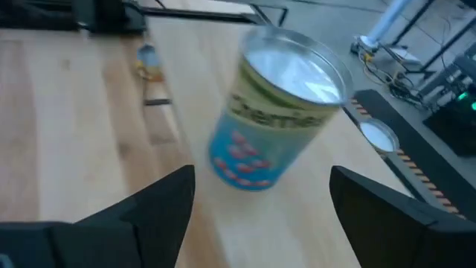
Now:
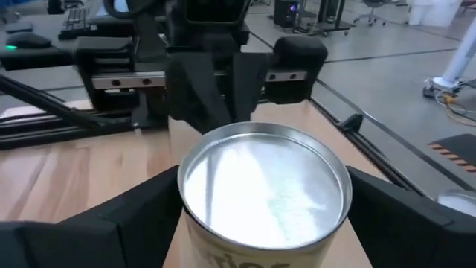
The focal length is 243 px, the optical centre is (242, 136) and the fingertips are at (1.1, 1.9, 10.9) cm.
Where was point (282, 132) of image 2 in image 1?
[310, 45]
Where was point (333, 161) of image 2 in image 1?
[342, 71]
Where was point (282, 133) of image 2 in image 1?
[310, 46]
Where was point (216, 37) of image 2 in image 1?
out of view
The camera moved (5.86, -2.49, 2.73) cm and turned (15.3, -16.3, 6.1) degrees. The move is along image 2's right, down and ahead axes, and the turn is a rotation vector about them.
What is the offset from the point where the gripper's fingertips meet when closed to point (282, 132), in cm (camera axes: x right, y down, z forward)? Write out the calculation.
Same point in image 1: (310, 45)
Lens distortion: small
Corrected for the turn = (310, 45) rotated by (-15.3, 16.3, -6.1) degrees = (378, 97)
Disparity in x = 378 - 282 = 96 px
Pixels from centre = 378 - 242 = 136 px
Depth = (focal length × move right - pixels from centre × move ahead) / disparity = (243 × 5.86 - 136 × 2.73) / 96 = (1423.98 - 371.28) / 96 = 1052.7 / 96 = 11.0 cm
Right of the camera = (x - centre x) × depth / focal length = (282 - 242) × 11.0 / 243 = 1.8 cm
Down from the camera = (y - centre y) × depth / focal length = (132 - 136) × 11.0 / 243 = -0.2 cm
From the fingertips = (right, down, depth) - fingertips = (1.8, -0.2, 11.0) - (1.1, 1.9, 10.9) = (0.7, -2.1, 0.1) cm
If I closed now, would that point be between the fingertips? no
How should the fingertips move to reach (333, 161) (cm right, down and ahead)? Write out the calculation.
Same point in image 1: (342, 71)
Lens distortion: small
Corrected for the turn = (342, 71) rotated by (-15.3, 16.3, -6.1) degrees = (424, 117)
Disparity in x = 424 - 333 = 91 px
Pixels from centre = 424 - 242 = 182 px
Depth = (focal length × move right - pixels from centre × move ahead) / disparity = (243 × 5.86 - 182 × 2.73) / 91 = (1423.98 - 496.86) / 91 = 927.12 / 91 = 10.2 cm
Right of the camera = (x - centre x) × depth / focal length = (333 - 242) × 10.2 / 243 = 3.8 cm
Down from the camera = (y - centre y) × depth / focal length = (161 - 136) × 10.2 / 243 = 1.0 cm
From the fingertips = (right, down, depth) - fingertips = (3.8, 1.0, 10.2) - (1.1, 1.9, 10.9) = (2.7, -0.9, -0.7) cm
If I closed now, would that point be between the fingertips? maybe
